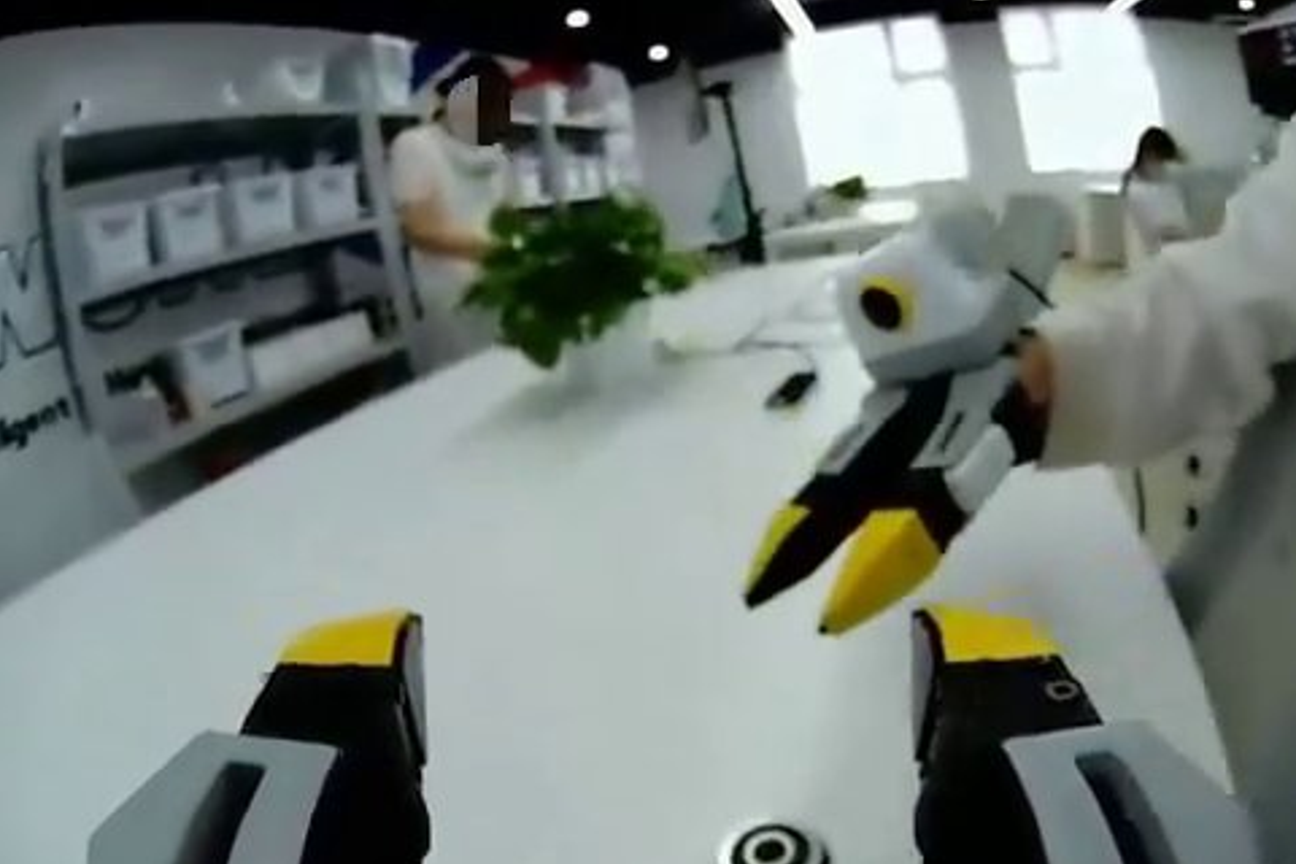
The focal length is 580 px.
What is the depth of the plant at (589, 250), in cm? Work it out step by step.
Physical span ≈ 27.8 cm
Edge pixels: (491, 309), (656, 211)
Span in pixels = √((656 - 491)² + (309 - 211)²) = 192 px
Depth = focal length · physical span / span in pixels = 580 · 27.8 / 192 = 84.0 cm
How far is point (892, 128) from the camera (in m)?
4.602
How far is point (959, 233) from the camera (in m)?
0.220
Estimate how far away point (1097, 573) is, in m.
0.266
